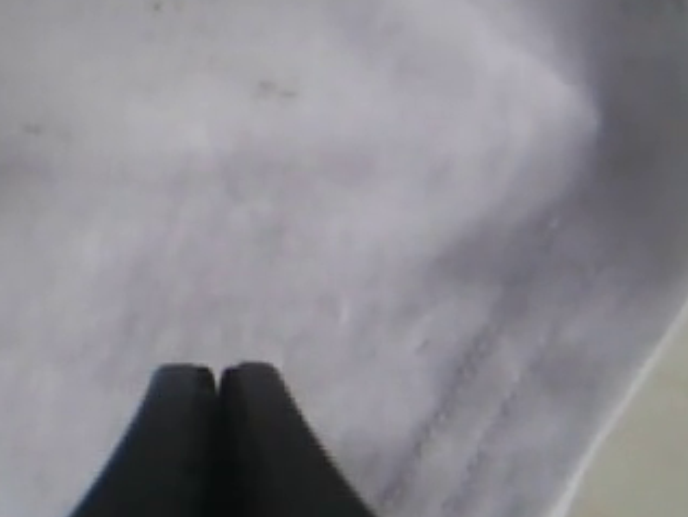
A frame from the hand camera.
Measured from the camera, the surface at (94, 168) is 15.7 cm away.
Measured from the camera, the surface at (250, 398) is 10.7 cm away.
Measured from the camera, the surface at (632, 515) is 18.0 cm away.
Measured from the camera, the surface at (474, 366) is 16.6 cm away.
